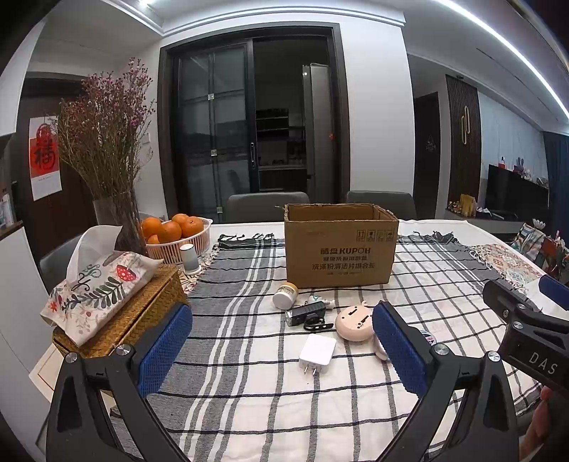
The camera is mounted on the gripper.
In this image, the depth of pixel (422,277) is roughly 18 inches.
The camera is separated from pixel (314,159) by 70 inches.
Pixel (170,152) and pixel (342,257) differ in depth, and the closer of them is pixel (342,257).
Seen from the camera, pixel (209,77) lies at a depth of 55 inches.
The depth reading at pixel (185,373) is 10 inches.
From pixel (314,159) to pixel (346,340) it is 68 inches.
